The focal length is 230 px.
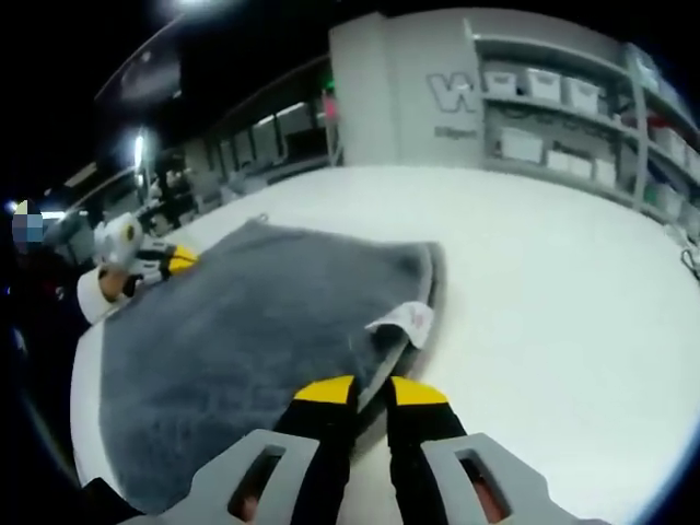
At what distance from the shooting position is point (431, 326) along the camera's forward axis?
0.551ft

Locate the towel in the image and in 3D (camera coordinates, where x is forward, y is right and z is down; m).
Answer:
(252, 328), at (0.159, -0.087, 0.046)

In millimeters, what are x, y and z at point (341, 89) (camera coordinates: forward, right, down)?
(2202, -277, -2237)

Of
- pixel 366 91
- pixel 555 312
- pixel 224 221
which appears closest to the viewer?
pixel 555 312

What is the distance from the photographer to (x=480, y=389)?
0.115 m

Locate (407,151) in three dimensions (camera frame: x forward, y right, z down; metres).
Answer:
(2.390, 0.501, -1.368)

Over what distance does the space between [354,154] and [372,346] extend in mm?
2964

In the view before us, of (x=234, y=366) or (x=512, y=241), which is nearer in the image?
(x=234, y=366)

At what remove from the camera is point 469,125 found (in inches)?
74.60

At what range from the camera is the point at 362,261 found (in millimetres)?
220

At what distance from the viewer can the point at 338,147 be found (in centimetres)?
267.1

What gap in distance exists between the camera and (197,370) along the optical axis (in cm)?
12.3

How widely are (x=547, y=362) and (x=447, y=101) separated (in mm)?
2640

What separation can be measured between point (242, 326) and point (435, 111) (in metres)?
2.659

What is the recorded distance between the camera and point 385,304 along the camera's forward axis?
16.8 cm

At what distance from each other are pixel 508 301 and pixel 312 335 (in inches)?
6.54

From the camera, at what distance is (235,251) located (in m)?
0.295

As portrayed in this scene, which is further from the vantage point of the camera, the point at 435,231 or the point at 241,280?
the point at 435,231

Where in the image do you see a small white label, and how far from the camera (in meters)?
[407,319], 0.128 meters
